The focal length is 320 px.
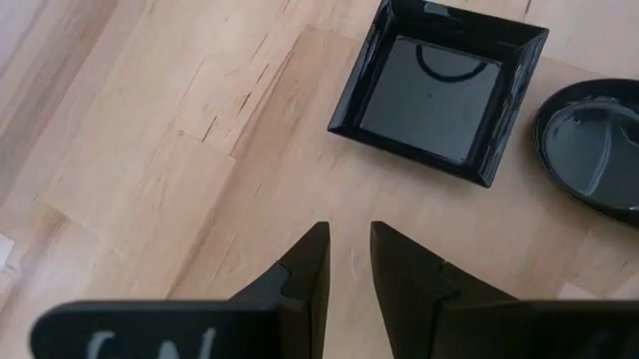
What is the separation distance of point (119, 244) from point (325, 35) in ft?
0.463

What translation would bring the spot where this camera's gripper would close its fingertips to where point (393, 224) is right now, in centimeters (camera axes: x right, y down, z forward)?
(1.9, -0.2, 2.2)

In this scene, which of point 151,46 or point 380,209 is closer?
point 380,209

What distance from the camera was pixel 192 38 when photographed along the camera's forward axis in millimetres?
165

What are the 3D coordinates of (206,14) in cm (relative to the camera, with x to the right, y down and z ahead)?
(-6.0, -8.7, 16.6)

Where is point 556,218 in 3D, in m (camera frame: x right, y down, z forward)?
(0.088, 0.014, 0.120)

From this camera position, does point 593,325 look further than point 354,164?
No

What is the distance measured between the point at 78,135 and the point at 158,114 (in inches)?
1.92

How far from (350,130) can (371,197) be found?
0.029m

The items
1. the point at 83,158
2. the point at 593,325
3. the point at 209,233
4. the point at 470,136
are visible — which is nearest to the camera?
the point at 593,325

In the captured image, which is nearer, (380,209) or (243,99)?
(380,209)

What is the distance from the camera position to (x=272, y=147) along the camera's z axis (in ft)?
0.483

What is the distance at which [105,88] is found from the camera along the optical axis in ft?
0.563

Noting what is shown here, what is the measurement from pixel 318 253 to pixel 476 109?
9.0cm

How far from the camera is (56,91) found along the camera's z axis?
17.8 cm

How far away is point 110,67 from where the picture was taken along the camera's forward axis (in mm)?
173

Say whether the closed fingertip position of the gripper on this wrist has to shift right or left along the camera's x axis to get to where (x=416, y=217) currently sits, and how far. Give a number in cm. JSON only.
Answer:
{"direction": "right", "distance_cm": 2.8}

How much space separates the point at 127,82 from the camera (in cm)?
16.9

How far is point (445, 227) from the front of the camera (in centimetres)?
12.8

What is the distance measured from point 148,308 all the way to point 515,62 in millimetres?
142

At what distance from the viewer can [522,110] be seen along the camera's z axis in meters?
0.128

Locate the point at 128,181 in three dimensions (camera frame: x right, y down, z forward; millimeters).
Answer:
(-96, 0, 160)

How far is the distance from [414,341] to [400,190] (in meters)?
0.073

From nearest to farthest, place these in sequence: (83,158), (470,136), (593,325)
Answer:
(593,325) → (470,136) → (83,158)

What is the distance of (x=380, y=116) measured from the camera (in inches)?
5.28

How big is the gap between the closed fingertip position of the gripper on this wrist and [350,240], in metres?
0.025

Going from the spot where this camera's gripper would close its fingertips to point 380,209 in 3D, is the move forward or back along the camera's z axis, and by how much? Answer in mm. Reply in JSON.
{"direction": "forward", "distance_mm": 24}
